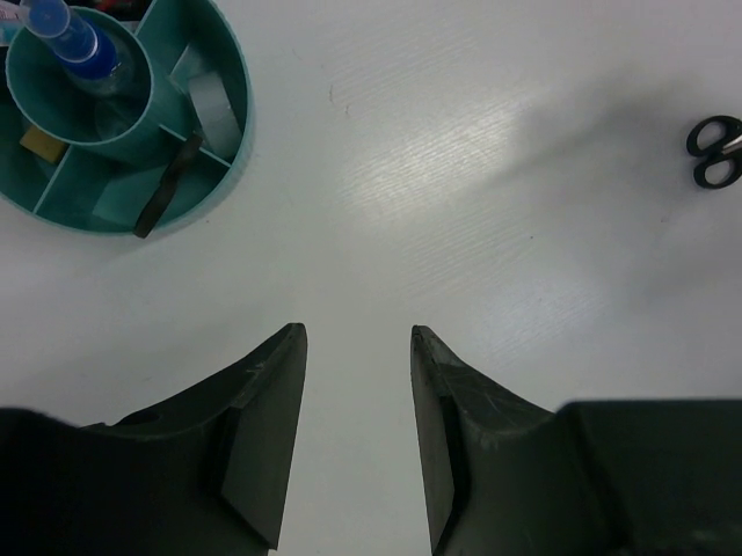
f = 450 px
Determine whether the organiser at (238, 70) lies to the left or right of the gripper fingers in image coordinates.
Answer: left
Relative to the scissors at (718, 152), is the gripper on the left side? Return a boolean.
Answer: true
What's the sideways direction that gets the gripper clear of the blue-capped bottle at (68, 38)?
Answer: right
